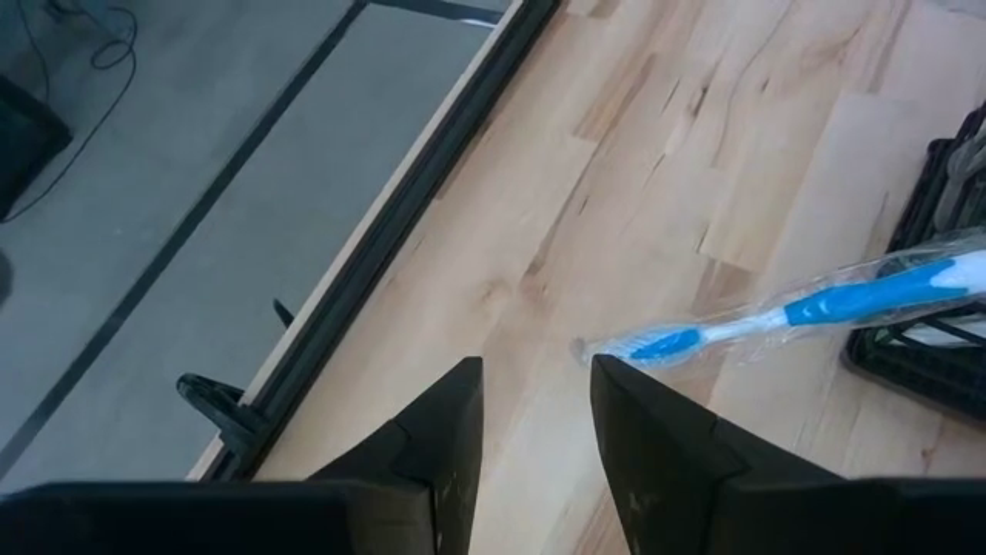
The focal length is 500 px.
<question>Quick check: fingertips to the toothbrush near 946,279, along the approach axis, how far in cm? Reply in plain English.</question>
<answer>Counting only the direction the gripper points, the toothbrush near 946,279 is ahead of the jaw tips by 6.0 cm.</answer>
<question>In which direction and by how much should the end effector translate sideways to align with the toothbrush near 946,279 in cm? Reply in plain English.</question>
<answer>The side offset from the fingertips to the toothbrush near 946,279 works out to 14.1 cm right.</answer>
